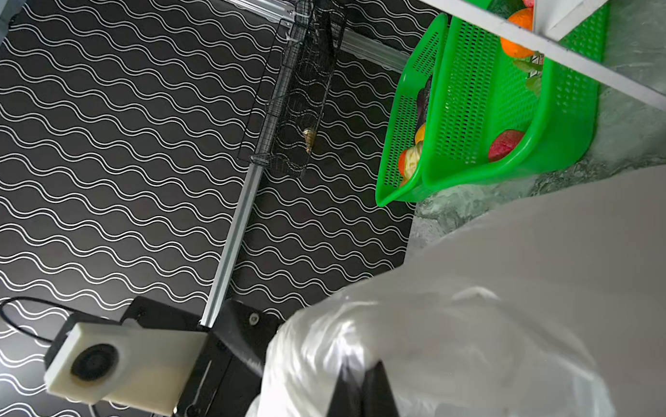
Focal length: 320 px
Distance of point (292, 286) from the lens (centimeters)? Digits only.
77.4
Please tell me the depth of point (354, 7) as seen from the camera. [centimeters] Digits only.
73.4
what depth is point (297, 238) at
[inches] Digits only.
30.9
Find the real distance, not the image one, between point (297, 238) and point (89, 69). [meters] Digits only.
0.565
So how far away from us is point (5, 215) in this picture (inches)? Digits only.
27.1
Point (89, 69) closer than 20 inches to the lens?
No.
